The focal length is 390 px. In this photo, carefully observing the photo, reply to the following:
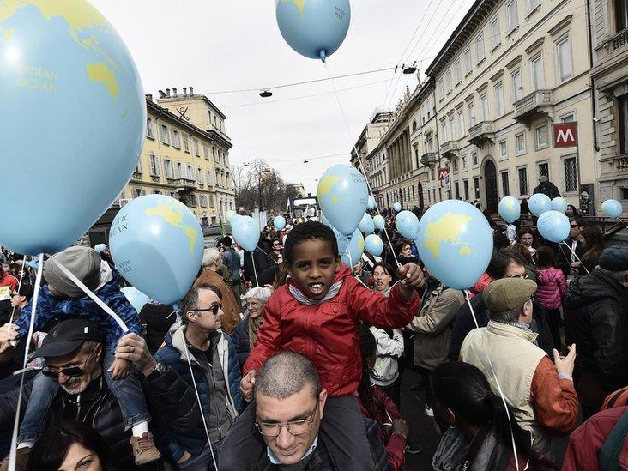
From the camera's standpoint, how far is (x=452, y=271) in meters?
2.19

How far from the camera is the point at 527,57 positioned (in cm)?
2115

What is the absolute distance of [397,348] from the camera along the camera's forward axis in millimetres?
3319

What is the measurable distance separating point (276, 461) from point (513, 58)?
25950 mm

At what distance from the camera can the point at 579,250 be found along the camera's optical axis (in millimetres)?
6316

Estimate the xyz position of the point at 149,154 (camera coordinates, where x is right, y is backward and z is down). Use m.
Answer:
(-13.24, -30.28, -6.46)

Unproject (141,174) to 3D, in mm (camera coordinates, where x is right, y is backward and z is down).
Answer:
(-13293, -29010, -4676)

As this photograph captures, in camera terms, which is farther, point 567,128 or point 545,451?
point 567,128

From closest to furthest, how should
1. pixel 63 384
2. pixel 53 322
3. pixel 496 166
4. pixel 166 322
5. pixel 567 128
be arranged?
1. pixel 63 384
2. pixel 53 322
3. pixel 166 322
4. pixel 567 128
5. pixel 496 166

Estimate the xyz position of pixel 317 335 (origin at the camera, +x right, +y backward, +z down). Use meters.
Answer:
(0.01, -2.03, 0.52)

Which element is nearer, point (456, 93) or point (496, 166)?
point (496, 166)

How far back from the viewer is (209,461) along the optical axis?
2.25 meters

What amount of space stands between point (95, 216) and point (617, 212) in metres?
10.2

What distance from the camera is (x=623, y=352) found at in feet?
9.01

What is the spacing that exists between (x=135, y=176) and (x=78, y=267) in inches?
1096

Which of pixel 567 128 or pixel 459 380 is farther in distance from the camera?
pixel 567 128

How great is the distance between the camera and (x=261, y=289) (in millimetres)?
3808

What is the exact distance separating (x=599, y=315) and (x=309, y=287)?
220cm

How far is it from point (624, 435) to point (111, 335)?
94.2 inches

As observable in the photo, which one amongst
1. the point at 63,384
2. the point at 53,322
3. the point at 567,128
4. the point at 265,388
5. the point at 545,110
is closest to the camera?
the point at 265,388

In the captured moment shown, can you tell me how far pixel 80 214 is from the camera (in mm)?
1305

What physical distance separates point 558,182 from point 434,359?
19.5m

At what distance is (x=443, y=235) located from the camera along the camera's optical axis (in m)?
2.21
